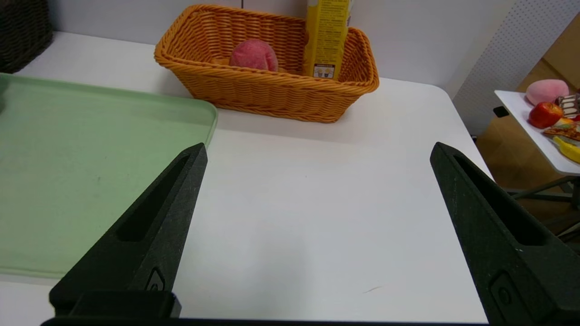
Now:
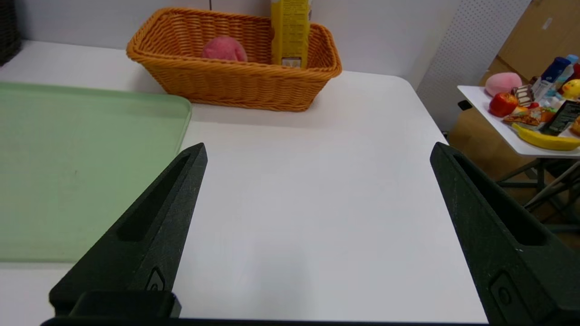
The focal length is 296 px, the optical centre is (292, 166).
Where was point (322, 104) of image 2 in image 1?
[354, 116]
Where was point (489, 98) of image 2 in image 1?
[530, 107]
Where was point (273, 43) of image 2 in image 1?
[306, 48]
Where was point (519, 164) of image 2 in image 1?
[553, 176]
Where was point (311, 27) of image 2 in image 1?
[348, 31]
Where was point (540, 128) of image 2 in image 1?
out of view
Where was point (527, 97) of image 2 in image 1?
[574, 108]
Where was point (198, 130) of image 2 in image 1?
[222, 138]
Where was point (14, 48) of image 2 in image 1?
[45, 40]
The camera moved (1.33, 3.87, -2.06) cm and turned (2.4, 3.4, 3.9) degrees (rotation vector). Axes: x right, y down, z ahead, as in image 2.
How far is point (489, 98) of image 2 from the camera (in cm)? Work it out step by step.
Same point in image 1: (530, 107)
Lens distortion: small
Without the rotation = (530, 107) rotated by (-2.4, -3.4, -3.9) degrees = (497, 107)
Shift in y = 107 - 98 = 9 px, too small to triangulate
Depth ≈ 115.4 cm
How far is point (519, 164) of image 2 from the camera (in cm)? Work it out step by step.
Same point in image 1: (553, 176)
Lens distortion: small
Without the rotation = (553, 176) rotated by (-2.4, -3.4, -3.9) degrees = (524, 171)
Shift in y = 171 - 164 = 7 px, too small to triangulate
Depth ≈ 170.8 cm
